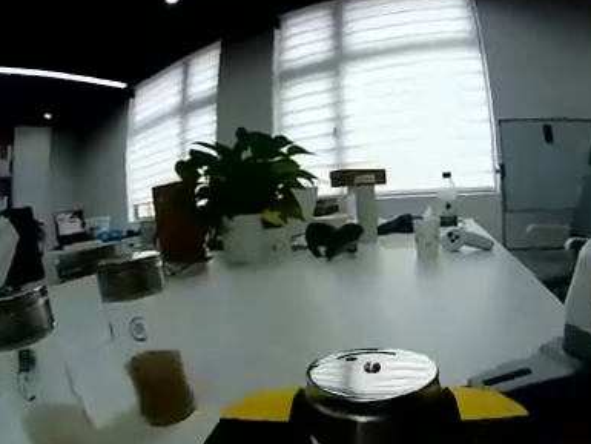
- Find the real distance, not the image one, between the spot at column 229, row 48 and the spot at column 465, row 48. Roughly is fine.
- 2.16 m
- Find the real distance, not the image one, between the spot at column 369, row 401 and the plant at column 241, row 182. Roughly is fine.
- 0.79 m
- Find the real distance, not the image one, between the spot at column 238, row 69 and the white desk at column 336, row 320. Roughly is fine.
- 2.94 m
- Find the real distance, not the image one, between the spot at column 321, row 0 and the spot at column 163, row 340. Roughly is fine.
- 2.94 m
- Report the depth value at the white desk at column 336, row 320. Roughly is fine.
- 0.38 m
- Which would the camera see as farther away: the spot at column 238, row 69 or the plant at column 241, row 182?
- the spot at column 238, row 69
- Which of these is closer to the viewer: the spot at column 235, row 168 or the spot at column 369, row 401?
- the spot at column 369, row 401
